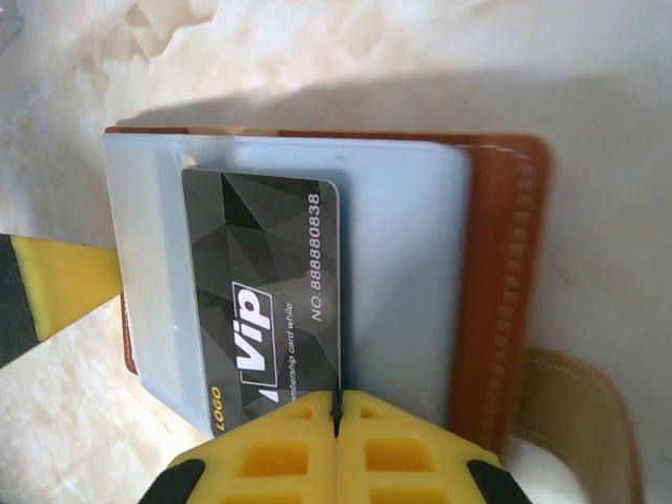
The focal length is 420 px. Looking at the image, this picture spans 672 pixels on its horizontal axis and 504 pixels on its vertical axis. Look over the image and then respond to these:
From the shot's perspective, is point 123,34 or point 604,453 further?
point 123,34

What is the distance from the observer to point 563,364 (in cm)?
8.7

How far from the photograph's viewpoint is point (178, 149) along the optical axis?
11.2cm

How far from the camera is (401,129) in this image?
9.9cm

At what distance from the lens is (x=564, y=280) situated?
84 mm

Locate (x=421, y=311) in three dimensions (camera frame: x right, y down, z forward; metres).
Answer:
(0.017, 0.012, 0.081)

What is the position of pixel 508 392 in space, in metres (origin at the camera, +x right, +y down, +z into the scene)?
(0.035, 0.028, 0.084)

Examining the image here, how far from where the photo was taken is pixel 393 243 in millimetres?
81

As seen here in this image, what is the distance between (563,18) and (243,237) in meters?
0.078

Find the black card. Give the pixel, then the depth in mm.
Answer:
(267, 289), 97 mm

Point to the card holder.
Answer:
(505,273)

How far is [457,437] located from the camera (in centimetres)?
6.9

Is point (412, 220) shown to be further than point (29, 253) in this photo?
No

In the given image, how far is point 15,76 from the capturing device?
202 mm

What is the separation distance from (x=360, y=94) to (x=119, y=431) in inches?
7.84

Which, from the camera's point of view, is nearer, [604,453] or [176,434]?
[604,453]

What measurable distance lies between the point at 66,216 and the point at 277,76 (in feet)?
0.468

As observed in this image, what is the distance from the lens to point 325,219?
83mm

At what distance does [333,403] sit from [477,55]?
78 mm
